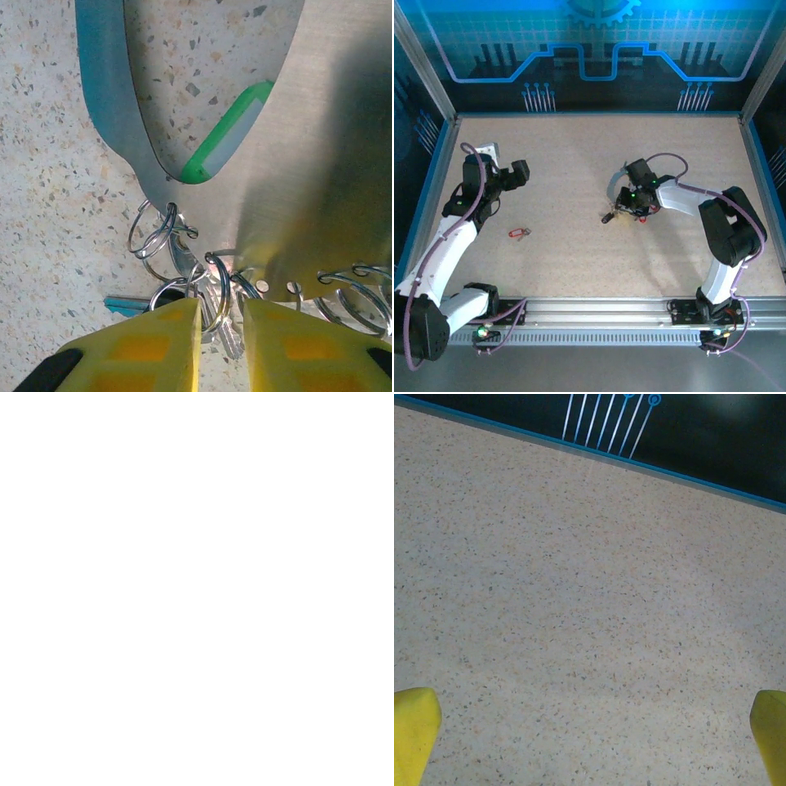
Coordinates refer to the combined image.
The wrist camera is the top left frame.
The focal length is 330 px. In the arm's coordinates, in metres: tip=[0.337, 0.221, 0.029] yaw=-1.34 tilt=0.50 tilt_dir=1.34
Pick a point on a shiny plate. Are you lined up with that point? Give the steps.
Shiny plate: at (352, 154)
Where the gripper would land: (240, 292)
Gap right in the picture ≈ 0.030 m
Gap up in the picture ≈ 0.044 m
Picture right, in the arm's axes = (cos(yaw), sin(yaw)) = (cos(-1.34), sin(-1.34)) = (0.229, -0.973)
Picture up, in the arm's axes = (-sin(yaw), cos(yaw)) = (0.973, 0.229)
Move = gap right × picture right + gap up × picture up = 0.030 × (0.229, -0.973) + 0.044 × (0.973, 0.229) = (0.050, -0.019) m
Target = tip + move = (0.337, 0.221) + (0.050, -0.019) = (0.387, 0.202) m
Length of the move = √(0.050² + (-0.019)²) = 0.053 m
Lined up (within 0.02 m)? 0.053 ≥ 0.02, so no
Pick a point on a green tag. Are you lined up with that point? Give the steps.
Green tag: at (224, 137)
Where the gripper would land: (240, 292)
Gap right in the picture ≈ -0.006 m
Gap up in the picture ≈ 0.048 m
Picture right, in the arm's axes = (cos(yaw), sin(yaw)) = (cos(-1.34), sin(-1.34)) = (0.229, -0.973)
Picture up, in the arm's axes = (-sin(yaw), cos(yaw)) = (0.973, 0.229)
Move = gap right × picture right + gap up × picture up = -0.006 × (0.229, -0.973) + 0.048 × (0.973, 0.229) = (0.045, 0.017) m
Target = tip + move = (0.337, 0.221) + (0.045, 0.017) = (0.382, 0.238) m
Length of the move = √(0.045² + 0.017²) = 0.048 m
Lined up (within 0.02 m)? 0.048 ≥ 0.02, so no
